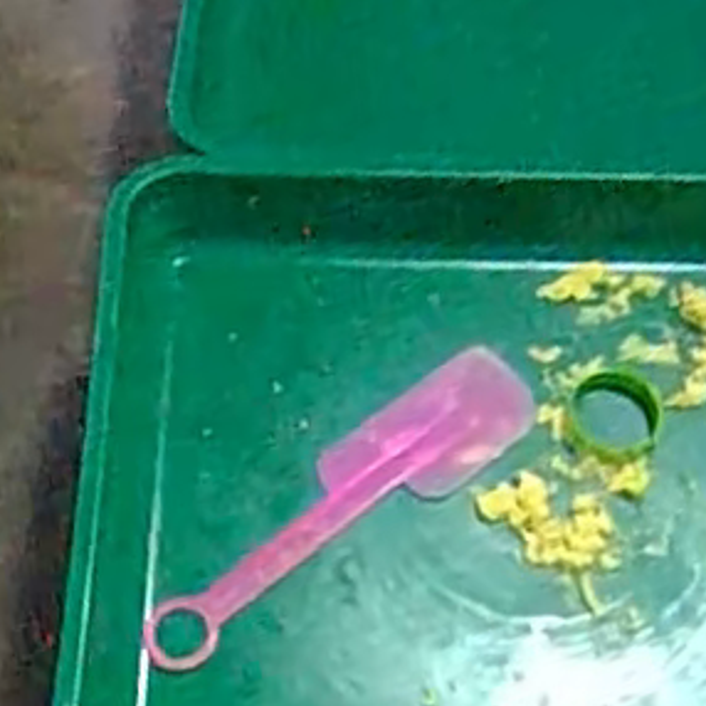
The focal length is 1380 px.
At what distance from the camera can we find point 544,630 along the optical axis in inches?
21.44

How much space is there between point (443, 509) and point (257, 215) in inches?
6.21

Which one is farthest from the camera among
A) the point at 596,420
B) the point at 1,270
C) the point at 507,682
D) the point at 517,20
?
the point at 1,270

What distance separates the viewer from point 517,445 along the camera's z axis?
0.58m

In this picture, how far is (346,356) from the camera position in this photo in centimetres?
59.9

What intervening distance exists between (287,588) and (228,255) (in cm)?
15.6

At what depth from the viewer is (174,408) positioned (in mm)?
593

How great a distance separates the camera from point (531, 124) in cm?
82.0

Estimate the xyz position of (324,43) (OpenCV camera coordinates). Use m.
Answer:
(-0.016, -0.182, 0.819)

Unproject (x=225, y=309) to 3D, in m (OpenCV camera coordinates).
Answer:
(-0.056, -0.019, 0.612)

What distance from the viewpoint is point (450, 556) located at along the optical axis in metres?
0.56

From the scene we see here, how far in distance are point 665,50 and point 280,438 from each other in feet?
1.19

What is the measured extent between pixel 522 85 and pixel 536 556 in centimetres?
35.6

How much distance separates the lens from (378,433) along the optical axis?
579 mm

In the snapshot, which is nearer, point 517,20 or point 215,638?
point 215,638

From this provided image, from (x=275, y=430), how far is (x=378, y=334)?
0.210 ft

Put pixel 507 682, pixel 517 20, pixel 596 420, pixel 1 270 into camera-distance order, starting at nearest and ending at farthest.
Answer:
pixel 507 682
pixel 596 420
pixel 517 20
pixel 1 270

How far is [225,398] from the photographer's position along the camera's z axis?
595mm

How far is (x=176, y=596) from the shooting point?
549 millimetres

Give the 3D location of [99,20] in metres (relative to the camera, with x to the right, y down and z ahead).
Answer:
(-0.301, -0.394, 1.665)

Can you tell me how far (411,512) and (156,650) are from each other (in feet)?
0.38

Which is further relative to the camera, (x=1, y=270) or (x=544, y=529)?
(x=1, y=270)
